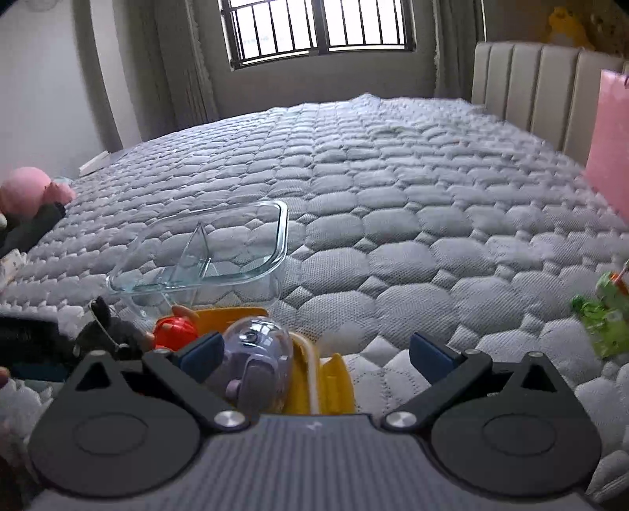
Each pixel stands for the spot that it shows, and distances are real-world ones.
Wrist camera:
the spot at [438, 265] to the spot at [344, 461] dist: 26.9 cm
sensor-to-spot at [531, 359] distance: 7.0 cm
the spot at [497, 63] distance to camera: 79.8 cm
